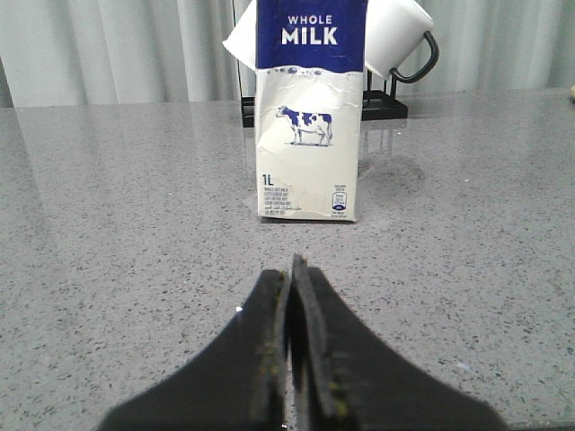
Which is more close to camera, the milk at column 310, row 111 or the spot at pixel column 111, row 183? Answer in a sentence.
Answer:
Measured from the camera, the closer of the milk at column 310, row 111 and the spot at pixel column 111, row 183 is the milk at column 310, row 111.
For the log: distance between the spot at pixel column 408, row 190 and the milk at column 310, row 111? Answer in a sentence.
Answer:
A straight line from the spot at pixel column 408, row 190 to the milk at column 310, row 111 would be 13.5 cm long.
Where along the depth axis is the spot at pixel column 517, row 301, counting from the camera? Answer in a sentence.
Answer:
Along the camera's viewing axis, the spot at pixel column 517, row 301 is 24.3 cm out.
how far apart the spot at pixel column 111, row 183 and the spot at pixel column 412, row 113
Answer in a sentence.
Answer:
In the real scene, the spot at pixel column 111, row 183 and the spot at pixel column 412, row 113 are separated by 42.0 cm, point to point.
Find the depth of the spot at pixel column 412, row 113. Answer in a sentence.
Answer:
The distance between the lens and the spot at pixel column 412, row 113 is 63.4 cm.
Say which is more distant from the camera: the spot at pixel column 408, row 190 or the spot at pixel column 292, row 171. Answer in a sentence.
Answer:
Of the spot at pixel column 408, row 190 and the spot at pixel column 292, row 171, the camera is farther from the spot at pixel column 408, row 190.
